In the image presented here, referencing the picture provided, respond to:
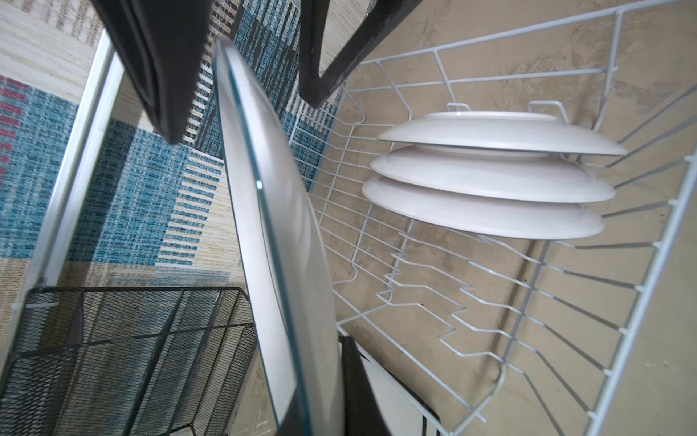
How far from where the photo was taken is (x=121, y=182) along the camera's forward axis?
39.1 centimetres

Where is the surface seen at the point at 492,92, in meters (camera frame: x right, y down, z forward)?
(0.218, -0.152, 0.335)

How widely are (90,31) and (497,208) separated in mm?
519

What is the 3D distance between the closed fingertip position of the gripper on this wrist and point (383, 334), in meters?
0.304

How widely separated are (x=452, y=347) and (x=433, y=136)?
25.2 cm

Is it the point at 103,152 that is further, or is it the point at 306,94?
the point at 103,152

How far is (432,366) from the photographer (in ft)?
1.028

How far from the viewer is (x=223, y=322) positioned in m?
0.534

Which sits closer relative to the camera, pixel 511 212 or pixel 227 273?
pixel 511 212

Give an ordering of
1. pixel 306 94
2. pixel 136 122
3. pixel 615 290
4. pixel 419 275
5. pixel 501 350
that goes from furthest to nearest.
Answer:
pixel 136 122, pixel 419 275, pixel 501 350, pixel 615 290, pixel 306 94

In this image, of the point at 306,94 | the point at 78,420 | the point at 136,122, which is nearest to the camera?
the point at 306,94

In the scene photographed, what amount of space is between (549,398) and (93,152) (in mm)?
588

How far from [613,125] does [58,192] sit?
0.648 m

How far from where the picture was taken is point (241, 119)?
0.065m

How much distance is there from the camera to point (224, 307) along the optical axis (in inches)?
20.67

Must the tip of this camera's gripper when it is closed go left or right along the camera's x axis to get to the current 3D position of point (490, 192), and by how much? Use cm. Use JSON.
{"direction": "right", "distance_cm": 10.1}

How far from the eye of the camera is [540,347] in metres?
0.248

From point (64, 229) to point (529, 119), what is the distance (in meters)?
0.535

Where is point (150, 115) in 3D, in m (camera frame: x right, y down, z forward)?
(-0.062, -0.030, 0.082)

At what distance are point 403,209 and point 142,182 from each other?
43.8 cm

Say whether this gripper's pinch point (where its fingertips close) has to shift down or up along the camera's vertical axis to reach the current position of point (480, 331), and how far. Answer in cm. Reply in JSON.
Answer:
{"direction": "down", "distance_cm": 8.2}

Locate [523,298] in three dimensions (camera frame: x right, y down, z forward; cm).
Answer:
(20.7, 8.9, 26.6)

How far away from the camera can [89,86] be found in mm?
308

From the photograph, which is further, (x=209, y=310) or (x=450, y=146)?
(x=209, y=310)

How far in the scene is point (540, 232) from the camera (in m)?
0.152

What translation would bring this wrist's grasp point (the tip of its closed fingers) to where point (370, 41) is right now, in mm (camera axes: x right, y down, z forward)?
(18, -126, 21)

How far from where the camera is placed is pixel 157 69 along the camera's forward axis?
0.061 m
